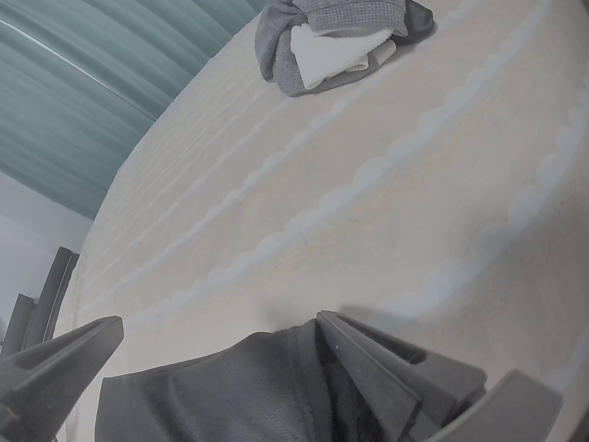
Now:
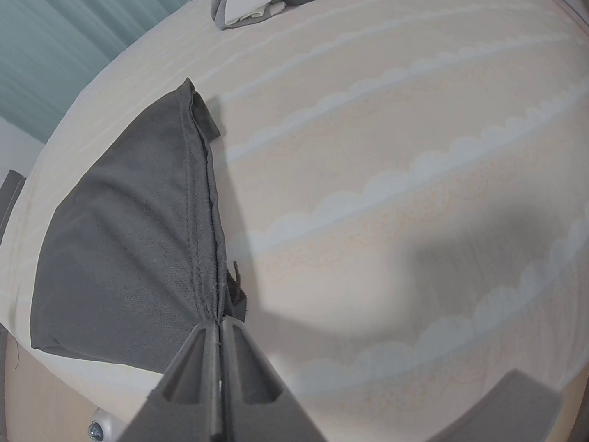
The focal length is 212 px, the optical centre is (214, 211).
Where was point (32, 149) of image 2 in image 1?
[79, 226]
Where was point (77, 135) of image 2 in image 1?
[118, 244]
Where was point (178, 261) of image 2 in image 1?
out of view
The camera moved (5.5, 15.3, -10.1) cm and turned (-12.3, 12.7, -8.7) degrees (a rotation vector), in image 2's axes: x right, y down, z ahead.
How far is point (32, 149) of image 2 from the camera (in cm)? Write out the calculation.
Match in image 1: (79, 226)
Lens distortion: too large to triangulate
Depth by eye ~ 192.0 cm
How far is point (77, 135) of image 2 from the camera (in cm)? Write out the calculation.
Match in image 1: (118, 244)
Lens distortion: too large to triangulate
Depth by eye ~ 52.1 cm
